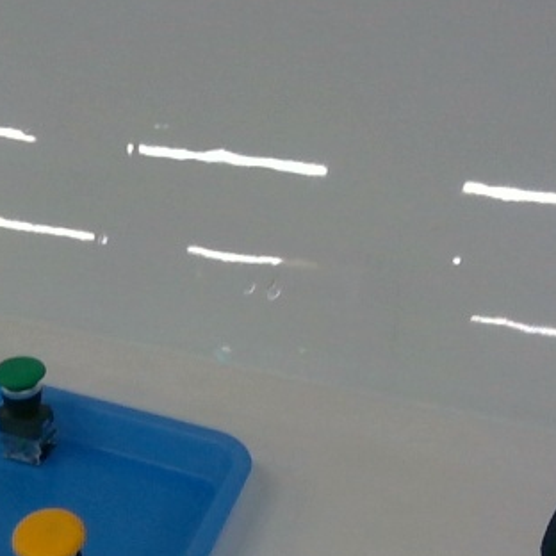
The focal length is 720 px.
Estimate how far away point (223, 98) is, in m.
0.645
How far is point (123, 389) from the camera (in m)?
0.625
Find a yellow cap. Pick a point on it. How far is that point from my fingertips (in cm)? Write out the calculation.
Where the fingertips would meet: at (245, 531), depth ~ 10.1 cm
Yellow cap: at (50, 537), depth ~ 37.1 cm
Ahead = object depth - fingertip depth = 37.1 - 10.1 = 27.0 cm
Right of the fingertips ~ -7.6 cm
Down from the fingertips ~ 6.4 cm
Total distance = sqrt(ahead**2 + right**2 + down**2) = sqrt(27.0**2 + (-7.6)**2 + 6.4**2) = 28.8 cm
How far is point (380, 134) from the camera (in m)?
0.609
